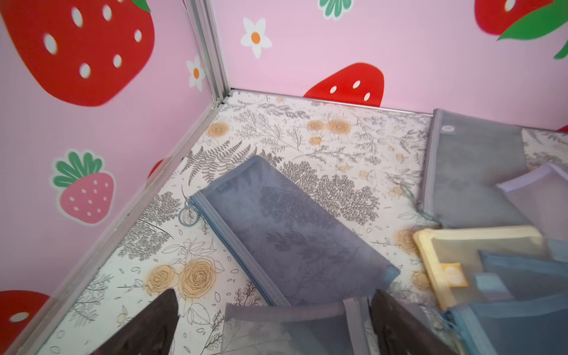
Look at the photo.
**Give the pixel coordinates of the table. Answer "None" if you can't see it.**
(276,129)

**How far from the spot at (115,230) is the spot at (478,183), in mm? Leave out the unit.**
471

